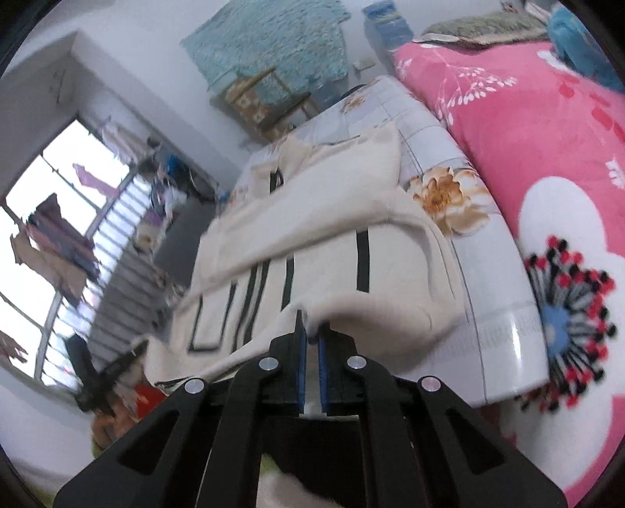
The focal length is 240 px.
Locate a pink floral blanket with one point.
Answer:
(547,156)

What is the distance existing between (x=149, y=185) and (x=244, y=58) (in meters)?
1.820

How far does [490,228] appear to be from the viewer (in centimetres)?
16.9

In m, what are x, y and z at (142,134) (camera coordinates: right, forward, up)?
(-1.779, 1.836, 1.317)

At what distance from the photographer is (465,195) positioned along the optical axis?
20.0 cm

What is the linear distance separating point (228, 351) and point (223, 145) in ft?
6.075

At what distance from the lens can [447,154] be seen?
24.5 cm

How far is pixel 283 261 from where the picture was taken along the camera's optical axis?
34.5 cm

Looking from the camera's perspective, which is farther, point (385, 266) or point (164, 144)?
point (164, 144)

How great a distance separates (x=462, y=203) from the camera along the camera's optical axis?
199 millimetres

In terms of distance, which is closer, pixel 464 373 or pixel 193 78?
pixel 464 373

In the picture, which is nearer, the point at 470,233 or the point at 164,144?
the point at 470,233

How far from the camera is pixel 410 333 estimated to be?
13.6cm

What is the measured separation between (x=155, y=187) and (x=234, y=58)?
138.0 centimetres

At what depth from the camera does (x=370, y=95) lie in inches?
20.01

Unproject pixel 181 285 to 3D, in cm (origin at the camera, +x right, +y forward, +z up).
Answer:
(-94.8, 158.2, -19.5)

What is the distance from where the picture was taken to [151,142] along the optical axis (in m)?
1.941

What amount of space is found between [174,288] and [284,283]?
1.800 m
